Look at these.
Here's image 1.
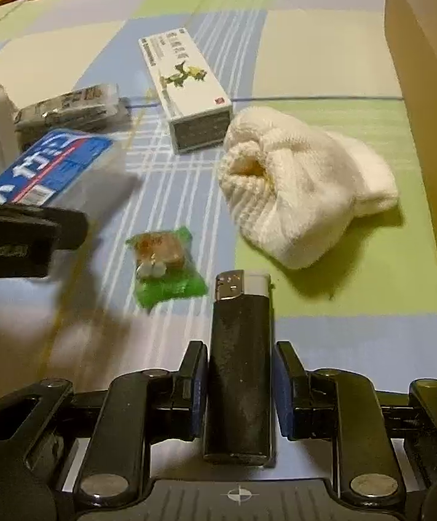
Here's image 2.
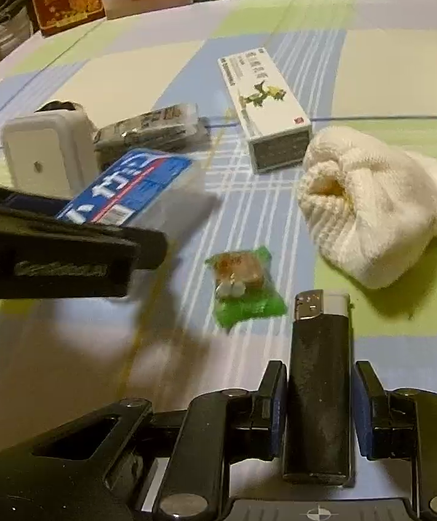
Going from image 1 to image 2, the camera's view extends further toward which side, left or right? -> Left.
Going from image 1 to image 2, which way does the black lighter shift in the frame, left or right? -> Right.
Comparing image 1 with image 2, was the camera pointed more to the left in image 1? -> No.
